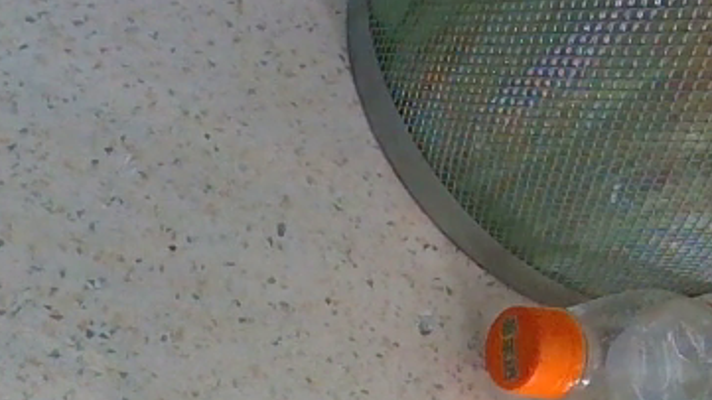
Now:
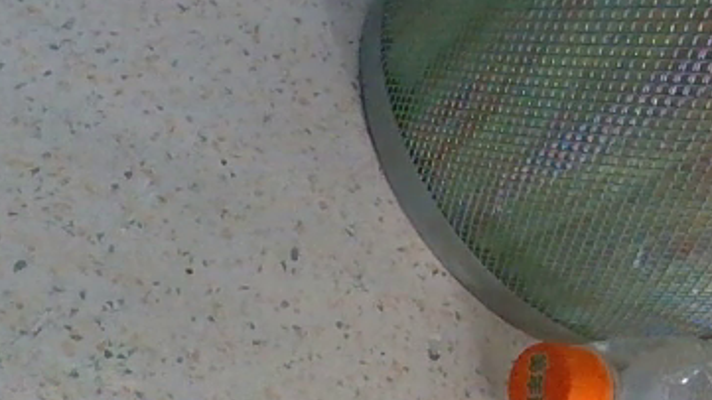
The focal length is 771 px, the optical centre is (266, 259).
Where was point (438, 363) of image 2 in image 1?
[429, 339]
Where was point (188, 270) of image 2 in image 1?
[171, 247]
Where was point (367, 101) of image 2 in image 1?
[355, 72]
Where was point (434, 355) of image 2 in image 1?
[425, 331]
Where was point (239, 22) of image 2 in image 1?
out of view
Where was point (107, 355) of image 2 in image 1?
[88, 335]
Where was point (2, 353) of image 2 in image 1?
out of view
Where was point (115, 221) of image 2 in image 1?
[95, 198]
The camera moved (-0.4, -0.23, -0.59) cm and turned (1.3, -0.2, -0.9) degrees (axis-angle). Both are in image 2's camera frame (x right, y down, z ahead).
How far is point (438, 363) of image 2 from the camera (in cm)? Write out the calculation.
Same point in image 1: (429, 339)
Lens distortion: small
With the camera's turn undone = (429, 339) rotated by (-1.3, 0.2, 0.9) degrees = (431, 359)
Disparity in x = 431 - 438 = -7 px, too small to triangulate
Estimated depth ≈ 28.4 cm
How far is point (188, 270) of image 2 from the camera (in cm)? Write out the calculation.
Same point in image 1: (171, 247)
Lens distortion: small
With the camera's turn undone = (171, 247) rotated by (-1.3, 0.2, 0.9) degrees = (174, 263)
Disparity in x = 174 - 188 = -14 px
Pixels from centre = 174 - 266 = -92 px
Depth = (focal length × move right - pixels from centre × move ahead) / disparity = (771 × (-0.4) - (-92) × (-0.59)) / (-14) = (-308.4 - 54.28) / (-14) = -362.68 / (-14) = 25.9 cm
